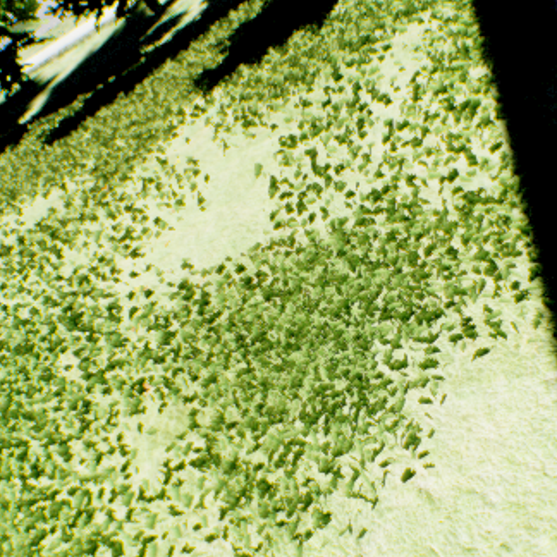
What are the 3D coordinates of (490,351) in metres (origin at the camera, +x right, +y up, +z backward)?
(1.36, -0.47, -3.34)

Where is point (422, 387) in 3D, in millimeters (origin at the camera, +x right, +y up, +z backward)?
(944, -718, -3439)

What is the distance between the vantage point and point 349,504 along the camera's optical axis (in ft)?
10.7

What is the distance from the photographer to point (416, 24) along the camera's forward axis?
22.4 feet

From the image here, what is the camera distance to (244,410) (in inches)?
163

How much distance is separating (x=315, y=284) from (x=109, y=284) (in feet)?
10.5

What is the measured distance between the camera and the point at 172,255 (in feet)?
21.2

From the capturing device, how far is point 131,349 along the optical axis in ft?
18.6

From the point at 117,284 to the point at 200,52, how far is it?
6.58m

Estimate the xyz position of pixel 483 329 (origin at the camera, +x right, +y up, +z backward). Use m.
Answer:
(1.37, -0.34, -3.47)

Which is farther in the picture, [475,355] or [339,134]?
[339,134]

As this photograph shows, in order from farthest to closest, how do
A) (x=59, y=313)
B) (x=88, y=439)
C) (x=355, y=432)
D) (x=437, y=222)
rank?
1. (x=59, y=313)
2. (x=88, y=439)
3. (x=437, y=222)
4. (x=355, y=432)

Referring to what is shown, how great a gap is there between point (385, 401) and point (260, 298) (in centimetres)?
182

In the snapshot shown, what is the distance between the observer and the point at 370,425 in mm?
3507

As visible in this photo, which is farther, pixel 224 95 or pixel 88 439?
pixel 224 95

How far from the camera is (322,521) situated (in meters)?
3.26

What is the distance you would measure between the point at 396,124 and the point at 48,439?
444cm

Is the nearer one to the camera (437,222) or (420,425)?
(420,425)

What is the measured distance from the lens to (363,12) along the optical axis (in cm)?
798

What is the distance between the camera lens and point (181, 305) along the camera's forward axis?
5.62 m

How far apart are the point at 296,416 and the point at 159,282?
290cm

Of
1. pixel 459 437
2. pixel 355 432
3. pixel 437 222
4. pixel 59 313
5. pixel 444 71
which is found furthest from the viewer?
pixel 59 313

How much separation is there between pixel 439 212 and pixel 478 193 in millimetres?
341
